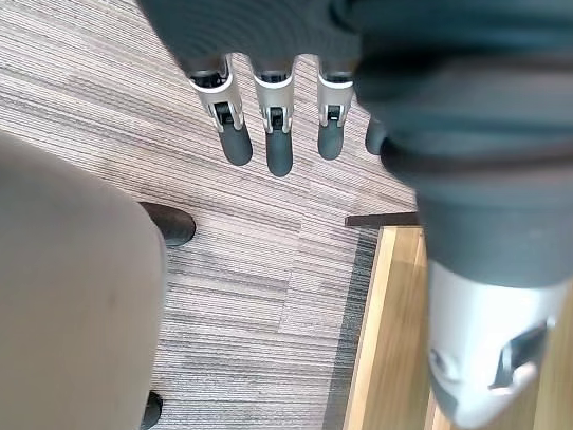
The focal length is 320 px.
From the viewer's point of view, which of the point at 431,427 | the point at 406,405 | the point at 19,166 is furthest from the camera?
the point at 406,405

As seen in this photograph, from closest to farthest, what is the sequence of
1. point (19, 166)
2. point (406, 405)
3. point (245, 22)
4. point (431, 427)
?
point (245, 22)
point (19, 166)
point (431, 427)
point (406, 405)

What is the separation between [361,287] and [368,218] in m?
0.171

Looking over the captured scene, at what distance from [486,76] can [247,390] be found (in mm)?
646

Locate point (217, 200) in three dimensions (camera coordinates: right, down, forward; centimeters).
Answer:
(-12.3, -2.7, 56.7)

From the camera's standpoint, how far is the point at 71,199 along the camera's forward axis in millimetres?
129

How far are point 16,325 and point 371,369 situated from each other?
0.577 metres

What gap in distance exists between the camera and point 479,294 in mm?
64

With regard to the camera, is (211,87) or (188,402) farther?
(188,402)

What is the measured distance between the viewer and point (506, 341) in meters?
0.066

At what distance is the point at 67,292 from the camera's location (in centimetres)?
11.5

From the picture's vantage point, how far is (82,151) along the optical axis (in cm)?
48.8

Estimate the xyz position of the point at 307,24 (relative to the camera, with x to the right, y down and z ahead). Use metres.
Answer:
(0.004, -0.037, 0.062)

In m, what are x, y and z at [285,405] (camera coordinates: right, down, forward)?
(-0.001, 0.364, 0.613)

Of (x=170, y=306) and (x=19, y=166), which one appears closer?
(x=19, y=166)

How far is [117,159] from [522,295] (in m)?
0.552

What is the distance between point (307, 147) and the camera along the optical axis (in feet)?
2.090

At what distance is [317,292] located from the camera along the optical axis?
25.24 inches

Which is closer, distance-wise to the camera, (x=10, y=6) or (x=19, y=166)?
(x=19, y=166)

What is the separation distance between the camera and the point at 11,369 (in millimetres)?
94

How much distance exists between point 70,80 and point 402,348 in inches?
27.73

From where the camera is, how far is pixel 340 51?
2.70 inches

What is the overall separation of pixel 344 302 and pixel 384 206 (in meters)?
0.229
